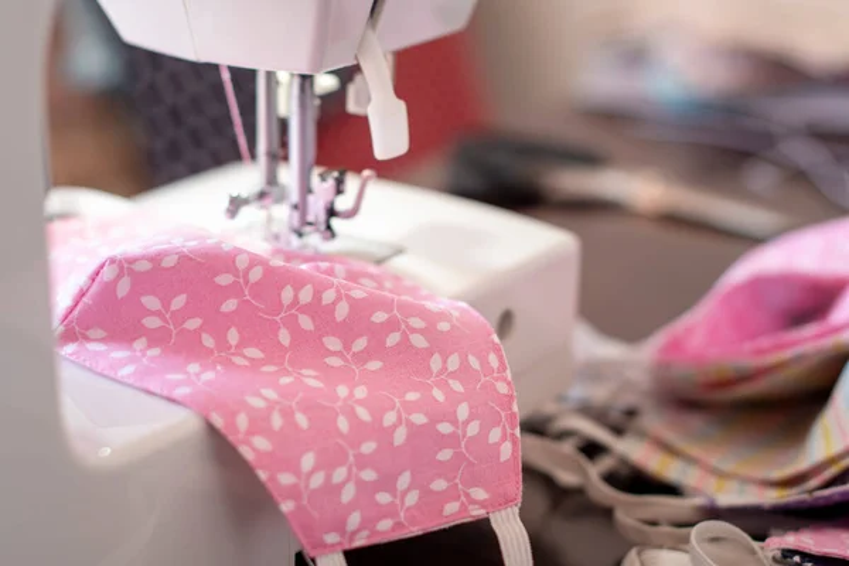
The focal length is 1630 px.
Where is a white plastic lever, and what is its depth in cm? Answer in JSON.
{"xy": [382, 101], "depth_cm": 51.9}
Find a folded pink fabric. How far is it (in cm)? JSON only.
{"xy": [300, 375], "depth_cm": 48.3}
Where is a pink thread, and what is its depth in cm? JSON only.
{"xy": [235, 113], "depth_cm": 59.5}
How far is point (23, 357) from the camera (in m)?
0.430
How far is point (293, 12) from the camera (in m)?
0.494
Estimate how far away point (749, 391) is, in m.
0.617
